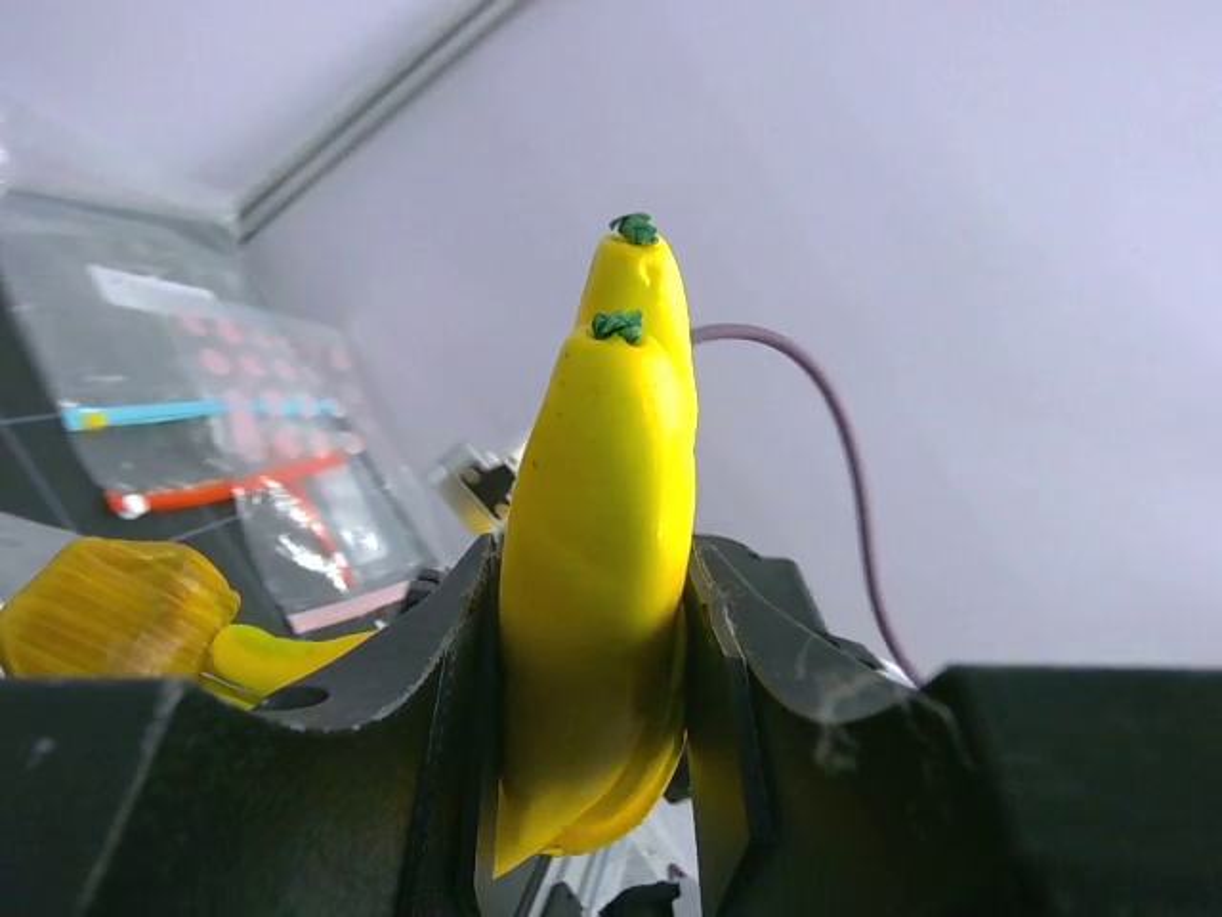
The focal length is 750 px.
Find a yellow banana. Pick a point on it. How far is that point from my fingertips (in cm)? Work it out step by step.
Where the fingertips would meet: at (595, 554), depth ~ 14.9 cm
Yellow banana: at (596, 553), depth ~ 10.2 cm
Ahead = object depth - fingertip depth = 10.2 - 14.9 = -4.7 cm
Right of the fingertips ~ 0.1 cm
Down from the fingertips ~ -0.6 cm
Distance = sqrt(ahead**2 + right**2 + down**2) = sqrt((-4.7)**2 + 0.1**2 + (-0.6)**2) = 4.7 cm
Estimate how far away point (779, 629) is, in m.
0.095
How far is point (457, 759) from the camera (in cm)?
8.5
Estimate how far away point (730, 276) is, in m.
0.747
